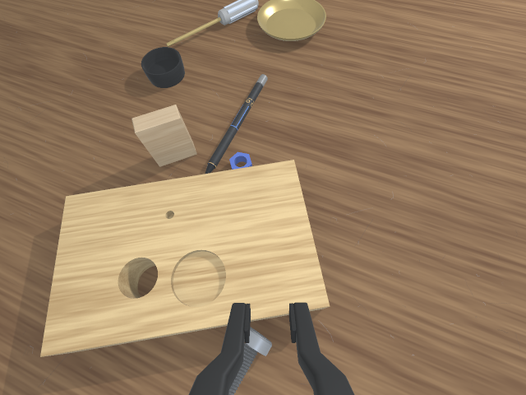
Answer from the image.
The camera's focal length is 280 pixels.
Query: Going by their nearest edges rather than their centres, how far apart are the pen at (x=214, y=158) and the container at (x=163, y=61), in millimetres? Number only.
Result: 84
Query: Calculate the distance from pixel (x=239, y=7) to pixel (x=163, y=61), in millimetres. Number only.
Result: 119
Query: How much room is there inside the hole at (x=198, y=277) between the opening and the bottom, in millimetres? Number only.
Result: 5
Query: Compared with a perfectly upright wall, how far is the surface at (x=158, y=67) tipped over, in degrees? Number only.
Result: 89
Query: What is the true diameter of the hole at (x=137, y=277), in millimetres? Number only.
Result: 29
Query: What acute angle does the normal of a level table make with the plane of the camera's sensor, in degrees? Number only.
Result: 65
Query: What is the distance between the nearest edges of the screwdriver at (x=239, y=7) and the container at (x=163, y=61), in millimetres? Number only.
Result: 16
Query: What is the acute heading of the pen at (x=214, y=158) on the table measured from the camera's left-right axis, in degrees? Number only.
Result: 66
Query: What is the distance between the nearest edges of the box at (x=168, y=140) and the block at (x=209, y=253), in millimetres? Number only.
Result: 34
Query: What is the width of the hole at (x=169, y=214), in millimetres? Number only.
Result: 7
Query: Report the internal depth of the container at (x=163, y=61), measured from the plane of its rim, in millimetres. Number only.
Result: 15
